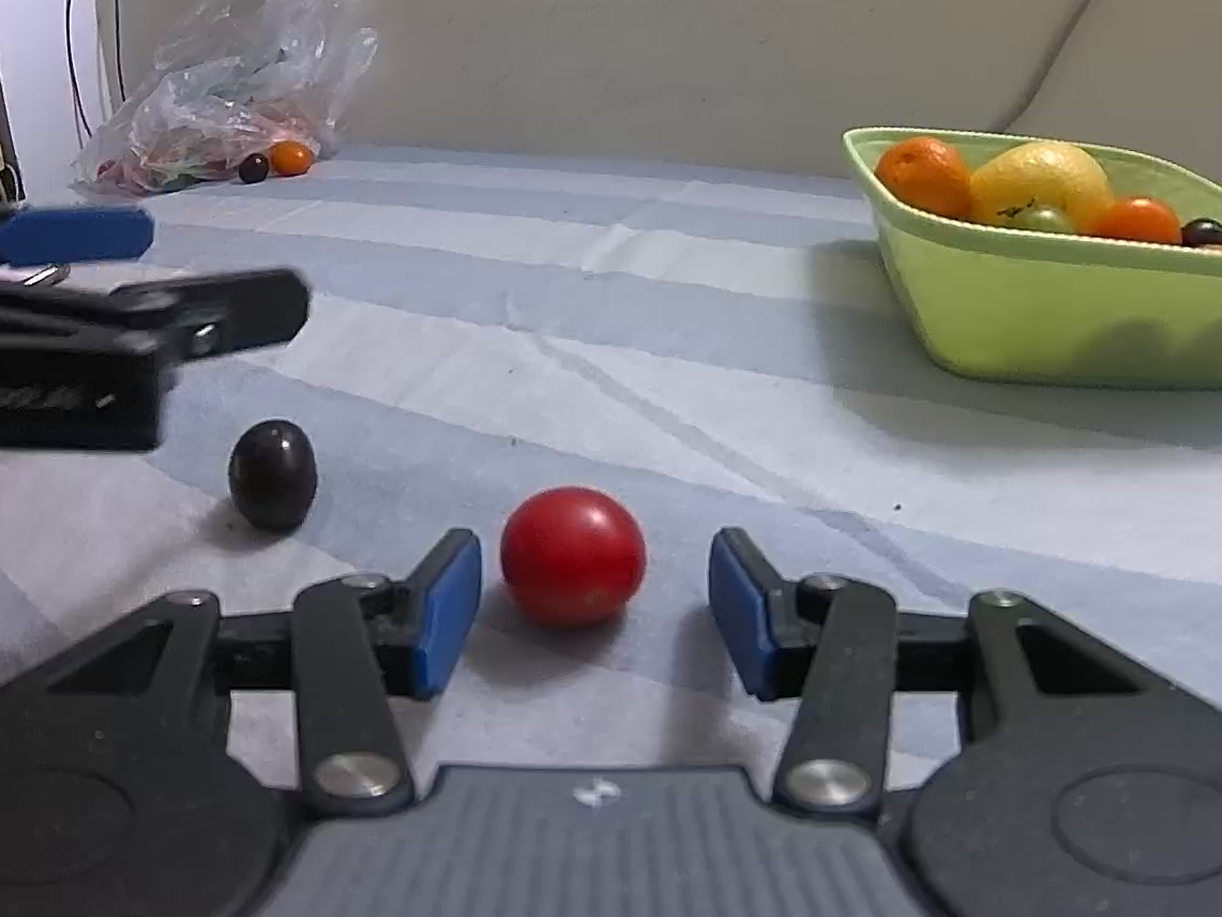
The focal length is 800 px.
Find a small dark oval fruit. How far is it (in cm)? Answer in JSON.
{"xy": [274, 474], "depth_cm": 18.6}
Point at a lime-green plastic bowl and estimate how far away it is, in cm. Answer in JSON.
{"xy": [1094, 324], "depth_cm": 20.5}
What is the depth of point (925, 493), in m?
0.187
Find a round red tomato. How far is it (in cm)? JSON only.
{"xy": [572, 554], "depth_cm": 13.4}
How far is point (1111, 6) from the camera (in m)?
0.381
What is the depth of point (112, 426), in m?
0.113
